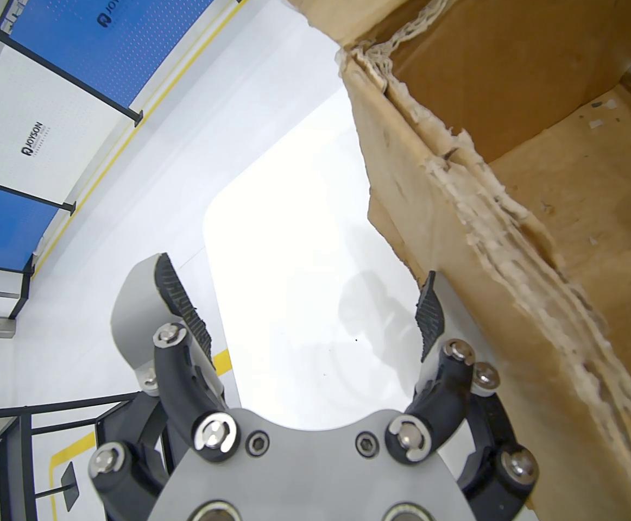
> The spot at pixel (234, 194) further away than the spot at pixel (134, 221)?
no
> depth of the spot at pixel (137, 92)
Reply in plain English.
From the look of it, the spot at pixel (137, 92) is 2.20 m from the camera.
> What's the depth of the spot at pixel (42, 157) in this frame? Reply in plain English.
The distance from the camera to the spot at pixel (42, 157) is 2.26 m.
> which of the spot at pixel (65, 374) and the spot at pixel (280, 144) does the camera see from farther away
Reply in plain English.
Out of the spot at pixel (65, 374) and the spot at pixel (280, 144), the one further from the camera is the spot at pixel (65, 374).
> Let me check the distance from the spot at pixel (134, 221) to the spot at pixel (280, 144). Reply in plain English.
Taking depth into account, the spot at pixel (134, 221) and the spot at pixel (280, 144) are 2.08 m apart.
> Need depth of the spot at pixel (51, 356) from the camera. Reply in plain English.
In camera coordinates, the spot at pixel (51, 356) has a depth of 2.21 m.
